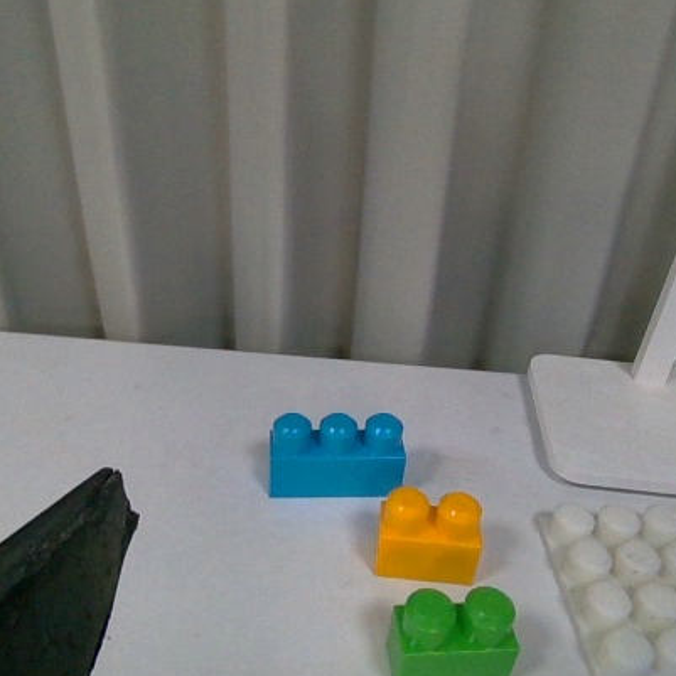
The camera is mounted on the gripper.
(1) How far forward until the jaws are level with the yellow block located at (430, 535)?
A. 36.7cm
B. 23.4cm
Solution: B. 23.4cm
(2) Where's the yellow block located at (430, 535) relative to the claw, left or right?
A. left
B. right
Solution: B. right
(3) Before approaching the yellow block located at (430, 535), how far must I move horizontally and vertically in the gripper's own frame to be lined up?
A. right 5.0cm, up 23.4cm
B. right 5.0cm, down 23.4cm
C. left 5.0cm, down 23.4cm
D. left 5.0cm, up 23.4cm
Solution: B. right 5.0cm, down 23.4cm
